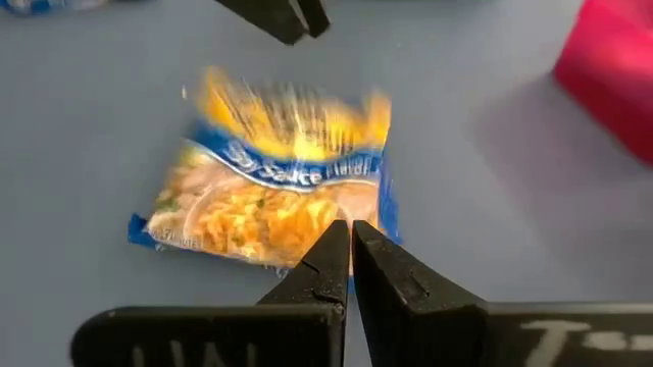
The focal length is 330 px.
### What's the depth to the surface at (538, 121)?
24.4 centimetres

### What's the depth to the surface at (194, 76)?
26.3 centimetres

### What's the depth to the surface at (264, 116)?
18.9 centimetres

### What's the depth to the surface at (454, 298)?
6.1 centimetres

